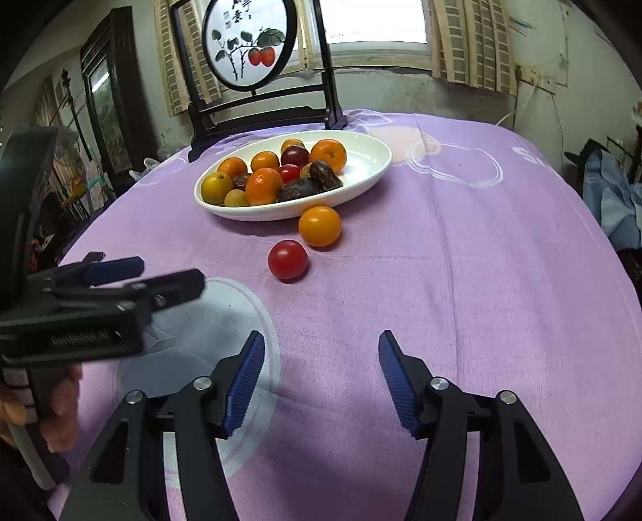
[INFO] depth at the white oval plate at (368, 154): 31.0 cm
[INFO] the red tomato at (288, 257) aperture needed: 3.1 cm
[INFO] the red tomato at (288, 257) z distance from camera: 18.4 cm
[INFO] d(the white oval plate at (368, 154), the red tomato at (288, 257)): 21.7 cm
